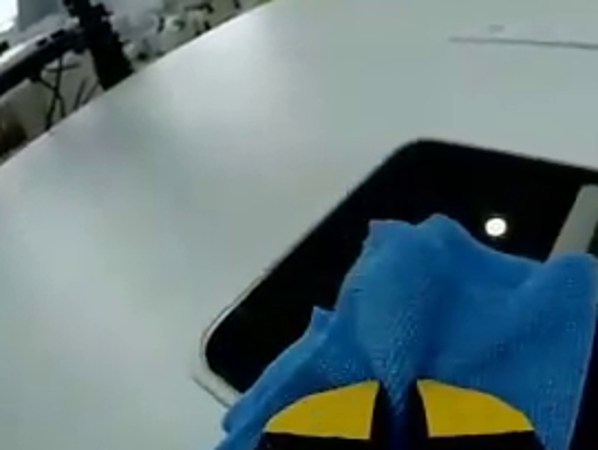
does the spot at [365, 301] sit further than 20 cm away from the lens No.
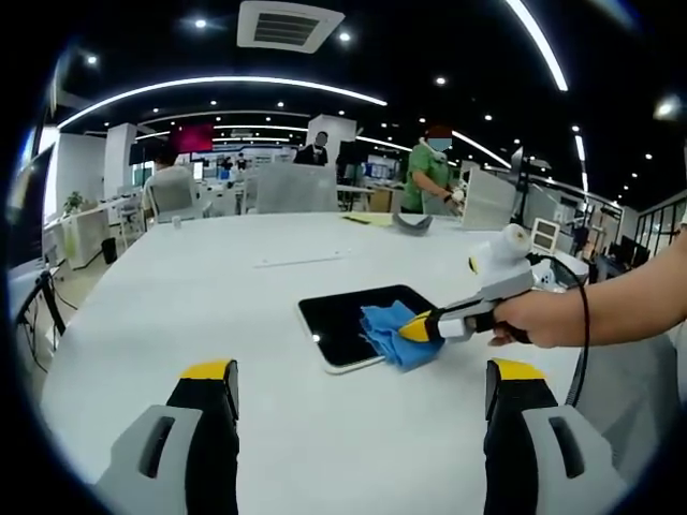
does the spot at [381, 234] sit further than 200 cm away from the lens No.
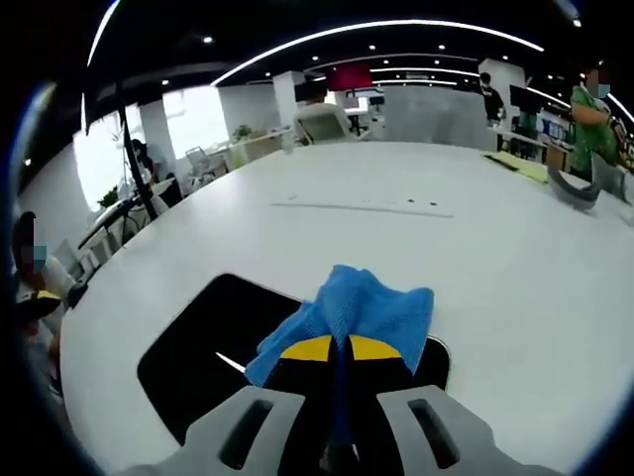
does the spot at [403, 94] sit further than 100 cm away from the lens No.
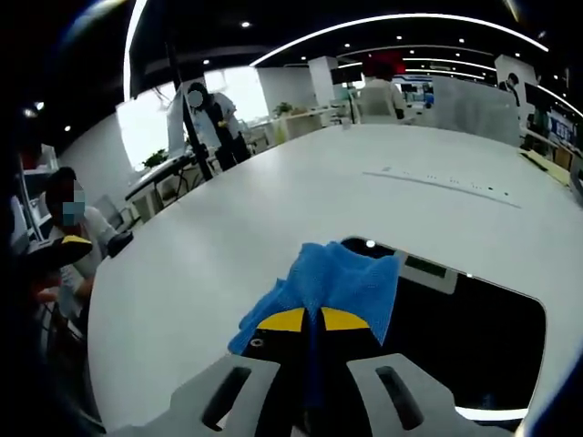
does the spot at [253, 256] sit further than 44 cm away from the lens No.
